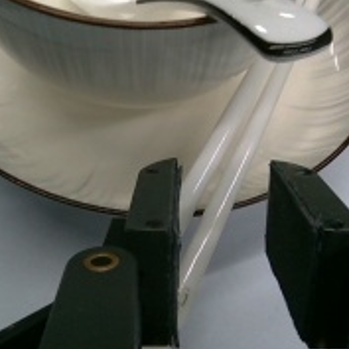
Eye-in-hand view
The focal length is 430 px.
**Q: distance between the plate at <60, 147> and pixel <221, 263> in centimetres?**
7.3

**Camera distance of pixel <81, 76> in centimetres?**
12.1

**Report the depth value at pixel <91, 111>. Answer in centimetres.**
17.2

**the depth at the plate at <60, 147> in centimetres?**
15.9

